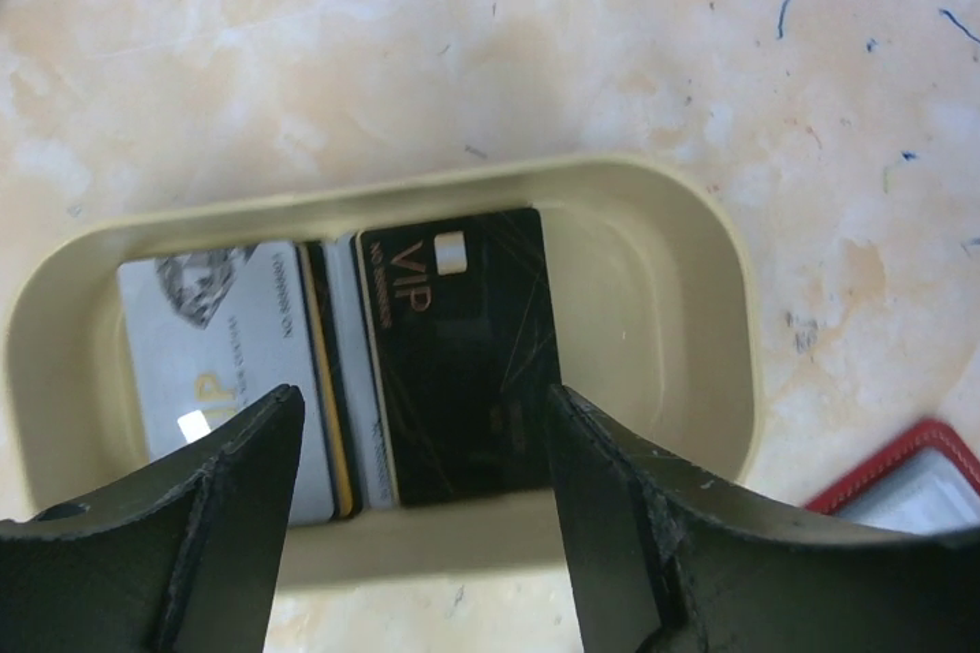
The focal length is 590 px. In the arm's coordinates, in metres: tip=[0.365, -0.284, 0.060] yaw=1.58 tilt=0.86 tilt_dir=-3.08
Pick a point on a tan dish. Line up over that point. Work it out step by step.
Tan dish: at (652, 290)
Spot straight below the gripper: (428, 389)
Error right in the picture ≈ 0.069 m
Error up in the picture ≈ 0.030 m
Picture right, in the arm's axes = (cos(yaw), sin(yaw)) = (cos(1.58), sin(1.58)) = (-0.009, 1.000)
Picture up, in the arm's axes = (-sin(yaw), cos(yaw)) = (-1.000, -0.009)
Move = error right * picture right + error up * picture up = 0.069 * (-0.009, 1.000) + 0.030 * (-1.000, -0.009) = (-0.031, 0.069) m
Target = tip + move = (0.365, -0.284) + (-0.031, 0.069) = (0.334, -0.215) m
Distance to move = sqrt((-0.031)^2 + 0.069^2) = 0.076 m
Already lined up (within 0.02 m)? 0.076 >= 0.02, so no
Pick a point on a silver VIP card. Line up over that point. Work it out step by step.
Silver VIP card: at (213, 301)
Spot straight below the gripper: (428, 389)
Error right in the picture ≈ -0.064 m
Error up in the picture ≈ 0.027 m
Picture right, in the arm's axes = (cos(yaw), sin(yaw)) = (cos(1.58), sin(1.58)) = (-0.009, 1.000)
Picture up, in the arm's axes = (-sin(yaw), cos(yaw)) = (-1.000, -0.009)
Move = error right * picture right + error up * picture up = -0.064 * (-0.009, 1.000) + 0.027 * (-1.000, -0.009) = (-0.026, -0.064) m
Target = tip + move = (0.365, -0.284) + (-0.026, -0.064) = (0.339, -0.348) m
Distance to move = sqrt((-0.026)^2 + (-0.064)^2) = 0.069 m
Already lined up (within 0.02 m)? 0.069 >= 0.02, so no
